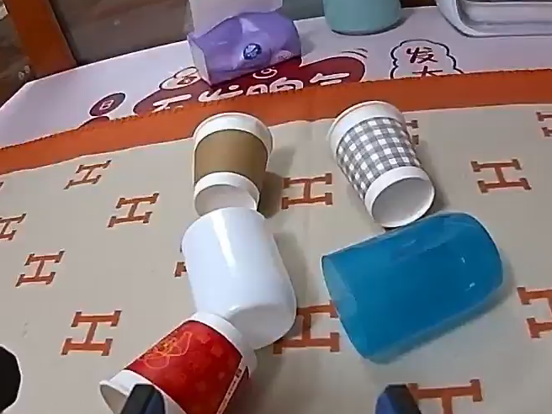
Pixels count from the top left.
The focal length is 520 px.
If you moved straight from the lens to each object at the same pace, which trip, to the red paper cup located at (199, 364) or the brown-sleeved cup located at (232, 144), would be slower?
the brown-sleeved cup

Which is safer from a crop that removes the top part of the photo, the blue plastic cup located at (410, 284) or the brown-sleeved cup located at (232, 144)?
the blue plastic cup

Suppose the image were accidentally flipped horizontally. Would the blue plastic cup located at (410, 284) then show up to the left or right of the brown-sleeved cup located at (232, 144)?
left

Tallying items from right to left across the image, does the red paper cup located at (199, 364) get tallied before the blue plastic cup located at (410, 284)?
no

Which of the red paper cup located at (199, 364) or the brown-sleeved cup located at (232, 144) could a straight wire from the camera reach only using the longer length?
the brown-sleeved cup

